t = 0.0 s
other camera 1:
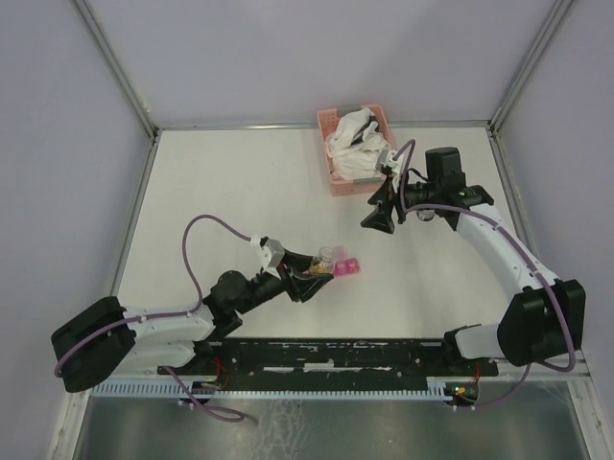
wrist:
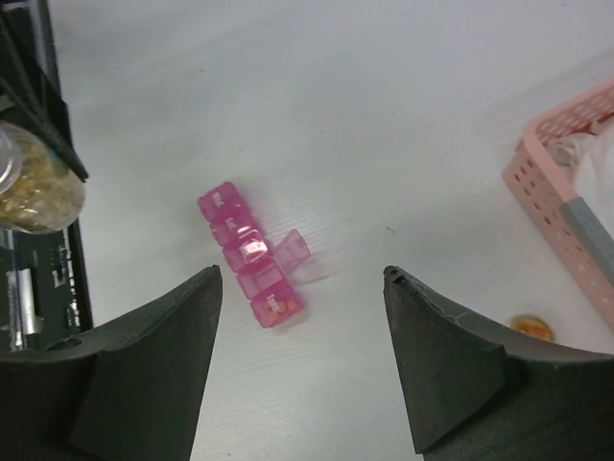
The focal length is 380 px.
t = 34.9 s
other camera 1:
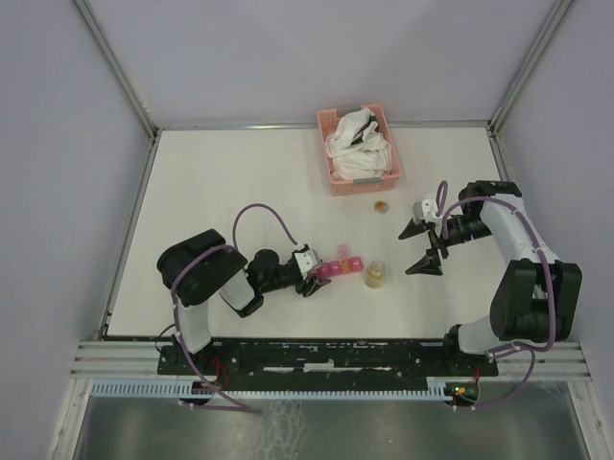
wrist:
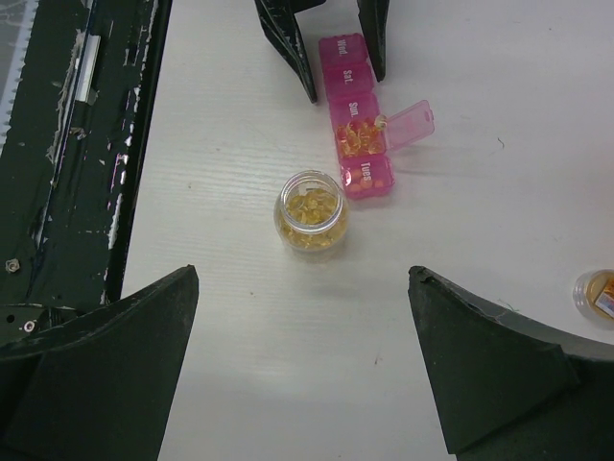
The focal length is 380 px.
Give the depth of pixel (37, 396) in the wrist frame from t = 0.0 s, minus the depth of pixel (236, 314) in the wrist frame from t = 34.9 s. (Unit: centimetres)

-24.2

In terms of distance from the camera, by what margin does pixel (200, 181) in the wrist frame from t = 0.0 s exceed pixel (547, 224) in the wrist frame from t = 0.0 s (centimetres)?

8.2

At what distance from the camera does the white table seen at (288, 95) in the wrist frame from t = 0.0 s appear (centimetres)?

40.5

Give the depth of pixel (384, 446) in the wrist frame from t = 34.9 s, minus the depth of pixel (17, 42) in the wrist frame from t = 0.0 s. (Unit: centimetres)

6.1

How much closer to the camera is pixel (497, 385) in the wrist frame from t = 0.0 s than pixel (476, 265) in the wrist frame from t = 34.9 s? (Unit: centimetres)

23.3

